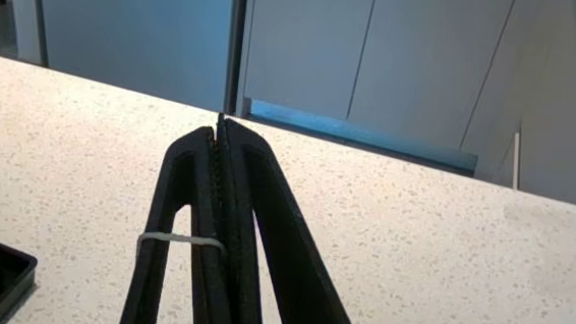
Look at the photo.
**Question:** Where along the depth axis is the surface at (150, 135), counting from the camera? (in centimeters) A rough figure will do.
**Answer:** 54 cm.

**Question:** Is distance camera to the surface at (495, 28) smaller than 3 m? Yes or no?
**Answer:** Yes.

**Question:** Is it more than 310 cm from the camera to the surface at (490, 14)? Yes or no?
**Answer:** No.

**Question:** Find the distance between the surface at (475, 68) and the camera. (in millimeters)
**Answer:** 1548 mm.

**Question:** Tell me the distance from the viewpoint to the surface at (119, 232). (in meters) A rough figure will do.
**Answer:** 0.45 m.

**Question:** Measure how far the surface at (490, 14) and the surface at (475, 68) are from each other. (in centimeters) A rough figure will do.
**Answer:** 12 cm.

